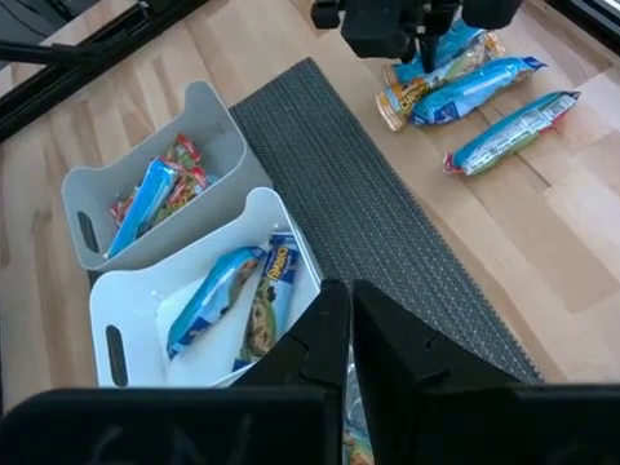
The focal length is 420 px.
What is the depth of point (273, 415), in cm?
3.5
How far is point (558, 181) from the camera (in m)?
0.36
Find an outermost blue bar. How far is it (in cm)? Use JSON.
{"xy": [513, 133], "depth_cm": 36.5}
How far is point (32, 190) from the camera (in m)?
0.59
